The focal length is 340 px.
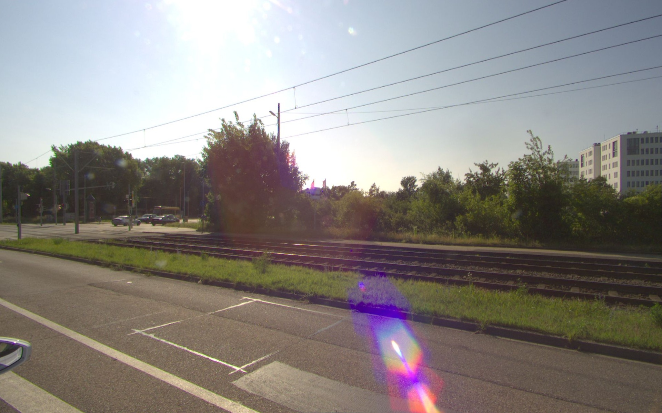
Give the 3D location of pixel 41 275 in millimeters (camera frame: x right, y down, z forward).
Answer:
(-7177, 1502, 8389)

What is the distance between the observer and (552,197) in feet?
57.8

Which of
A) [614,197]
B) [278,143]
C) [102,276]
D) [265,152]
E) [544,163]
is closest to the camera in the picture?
[102,276]

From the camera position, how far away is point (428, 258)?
12126 millimetres

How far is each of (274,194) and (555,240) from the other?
21.6 m

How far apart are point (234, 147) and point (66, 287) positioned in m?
22.6

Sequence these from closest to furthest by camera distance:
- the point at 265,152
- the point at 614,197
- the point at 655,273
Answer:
the point at 655,273 < the point at 614,197 < the point at 265,152

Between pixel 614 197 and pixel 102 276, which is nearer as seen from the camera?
pixel 102 276

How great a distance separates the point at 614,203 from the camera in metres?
16.3

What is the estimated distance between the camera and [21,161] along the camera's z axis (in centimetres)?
7907

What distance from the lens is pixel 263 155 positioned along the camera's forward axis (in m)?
28.8

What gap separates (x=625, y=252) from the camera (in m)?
15.2

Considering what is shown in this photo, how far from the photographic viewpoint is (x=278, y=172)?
3074cm

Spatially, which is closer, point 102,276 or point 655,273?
point 102,276

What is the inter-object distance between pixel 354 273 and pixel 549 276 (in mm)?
5417

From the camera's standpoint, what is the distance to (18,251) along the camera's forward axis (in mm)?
14062

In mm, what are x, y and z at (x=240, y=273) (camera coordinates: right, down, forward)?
(-2247, 1452, 8376)

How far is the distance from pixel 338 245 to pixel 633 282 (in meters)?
11.6

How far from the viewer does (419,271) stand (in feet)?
33.4

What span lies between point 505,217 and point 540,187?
14.6ft

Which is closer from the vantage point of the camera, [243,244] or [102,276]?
[102,276]

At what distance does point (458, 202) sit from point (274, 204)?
15.7 m

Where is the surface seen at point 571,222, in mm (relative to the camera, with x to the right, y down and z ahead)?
(12140, 473, 17153)
